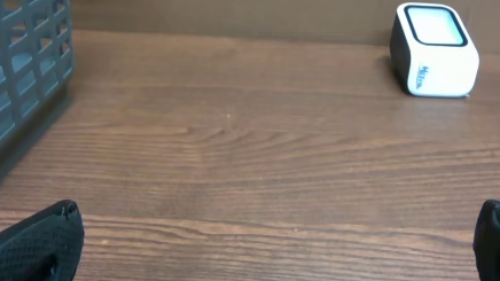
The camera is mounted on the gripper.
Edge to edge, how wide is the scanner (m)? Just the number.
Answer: 0.109
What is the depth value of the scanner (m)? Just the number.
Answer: 0.458
